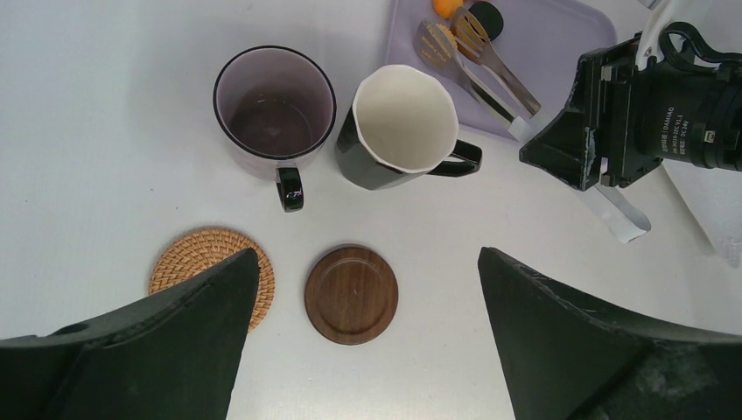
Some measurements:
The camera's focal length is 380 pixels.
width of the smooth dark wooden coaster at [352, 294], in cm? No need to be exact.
9

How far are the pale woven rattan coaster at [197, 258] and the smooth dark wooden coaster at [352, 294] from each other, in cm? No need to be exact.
14

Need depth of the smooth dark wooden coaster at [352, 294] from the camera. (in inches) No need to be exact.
14

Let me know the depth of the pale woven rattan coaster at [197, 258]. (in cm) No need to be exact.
32

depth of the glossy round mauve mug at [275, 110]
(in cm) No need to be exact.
35

